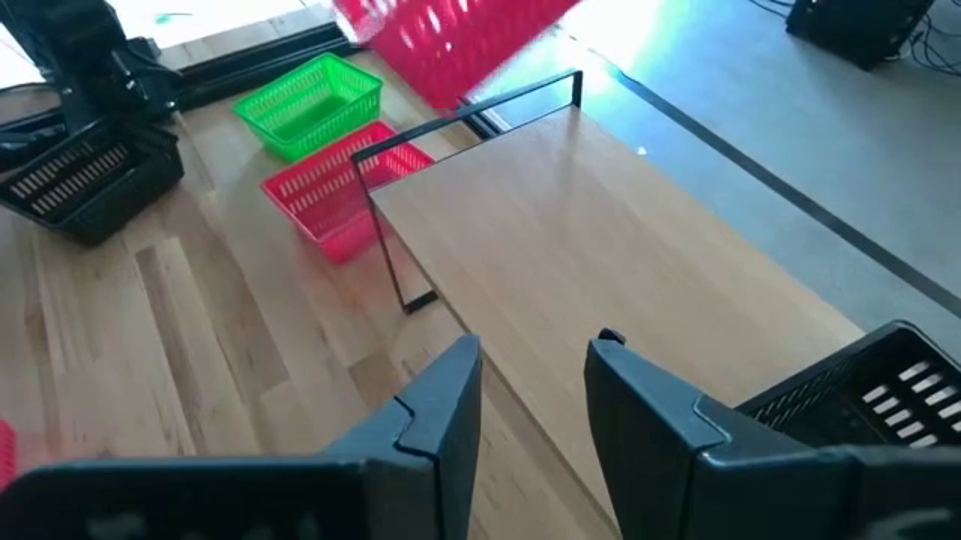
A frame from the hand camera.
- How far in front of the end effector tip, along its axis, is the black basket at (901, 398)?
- Around 0.10 meters forward.
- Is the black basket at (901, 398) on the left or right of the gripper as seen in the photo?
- My answer: right.
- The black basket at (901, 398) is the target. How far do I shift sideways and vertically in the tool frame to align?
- Shift 0.19 meters right and 0.09 meters down.
